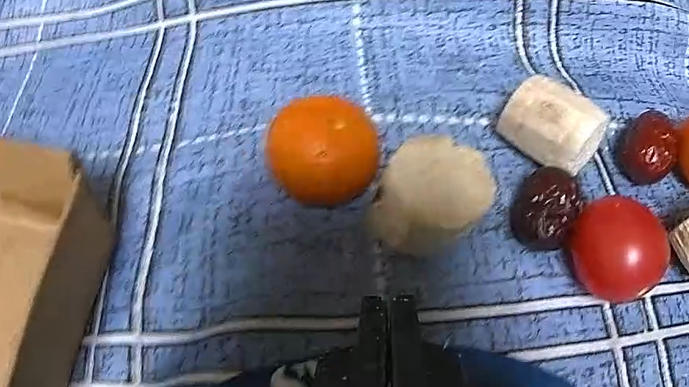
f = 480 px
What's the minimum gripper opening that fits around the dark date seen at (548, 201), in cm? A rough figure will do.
2
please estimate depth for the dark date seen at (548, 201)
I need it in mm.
136
